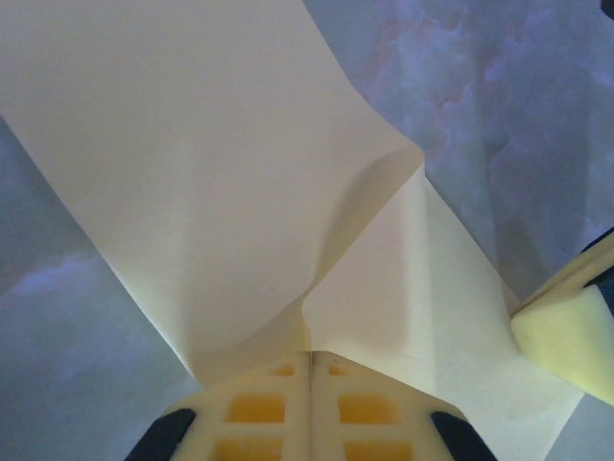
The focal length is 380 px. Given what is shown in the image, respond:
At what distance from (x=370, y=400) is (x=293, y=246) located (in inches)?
2.00

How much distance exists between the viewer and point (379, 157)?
0.425 feet

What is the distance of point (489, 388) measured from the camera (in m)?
0.119

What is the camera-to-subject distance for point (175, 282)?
0.323 feet

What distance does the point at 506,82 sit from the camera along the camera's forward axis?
0.162 meters

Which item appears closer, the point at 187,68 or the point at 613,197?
the point at 187,68

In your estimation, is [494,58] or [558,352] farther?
[494,58]

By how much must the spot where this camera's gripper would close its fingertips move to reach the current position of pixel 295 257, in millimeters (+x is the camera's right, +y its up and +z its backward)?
(-5, 22, -15)

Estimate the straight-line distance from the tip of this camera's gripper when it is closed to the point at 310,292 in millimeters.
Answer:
18

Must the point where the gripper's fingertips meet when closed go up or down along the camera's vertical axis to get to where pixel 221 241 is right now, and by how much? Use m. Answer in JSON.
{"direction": "up", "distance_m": 0.027}

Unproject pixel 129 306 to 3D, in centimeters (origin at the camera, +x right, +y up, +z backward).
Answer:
(-4.4, -1.9, -9.4)

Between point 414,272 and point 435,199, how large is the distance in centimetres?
2.9

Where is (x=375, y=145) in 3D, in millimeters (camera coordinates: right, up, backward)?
(24, 29, -131)

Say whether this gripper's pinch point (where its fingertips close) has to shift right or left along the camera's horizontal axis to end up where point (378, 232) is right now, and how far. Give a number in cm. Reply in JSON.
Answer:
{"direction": "right", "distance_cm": 2.2}

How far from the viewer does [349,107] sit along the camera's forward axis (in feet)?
0.432

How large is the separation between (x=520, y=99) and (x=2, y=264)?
0.629 ft

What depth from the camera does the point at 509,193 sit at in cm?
14.5

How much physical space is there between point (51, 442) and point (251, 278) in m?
0.057

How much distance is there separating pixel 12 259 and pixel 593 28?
0.883ft

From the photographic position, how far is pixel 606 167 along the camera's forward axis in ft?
0.553

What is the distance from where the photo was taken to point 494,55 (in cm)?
16.5

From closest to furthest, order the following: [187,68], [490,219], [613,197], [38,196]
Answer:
[38,196] → [187,68] → [490,219] → [613,197]

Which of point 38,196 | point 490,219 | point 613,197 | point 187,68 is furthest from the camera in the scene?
point 613,197

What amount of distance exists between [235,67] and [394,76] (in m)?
0.060

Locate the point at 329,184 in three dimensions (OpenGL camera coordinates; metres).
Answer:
(0.007, 0.014, -0.120)

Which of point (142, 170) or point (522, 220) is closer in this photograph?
point (142, 170)

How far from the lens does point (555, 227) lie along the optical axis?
0.148m
